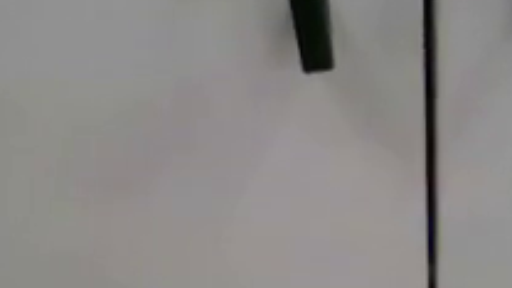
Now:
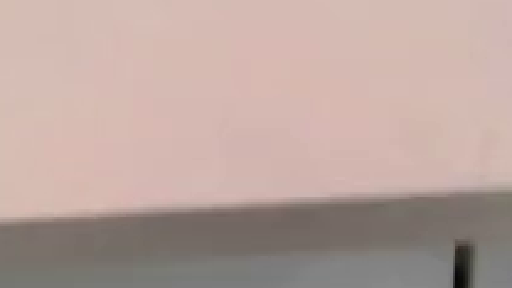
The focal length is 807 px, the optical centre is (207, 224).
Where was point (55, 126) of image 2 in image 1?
out of view
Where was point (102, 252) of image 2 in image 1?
out of view
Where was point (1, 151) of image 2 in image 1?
out of view
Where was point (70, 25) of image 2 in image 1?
out of view
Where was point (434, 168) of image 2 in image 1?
out of view
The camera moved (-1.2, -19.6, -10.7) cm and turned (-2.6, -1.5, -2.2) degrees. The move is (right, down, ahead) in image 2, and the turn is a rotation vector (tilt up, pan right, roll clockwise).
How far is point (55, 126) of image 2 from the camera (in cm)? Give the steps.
Same point in image 1: out of view, so can't triangulate
Depth ≈ 21.1 cm
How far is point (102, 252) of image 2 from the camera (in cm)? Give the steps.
Same point in image 1: out of view, so can't triangulate
Depth ≈ 19.6 cm
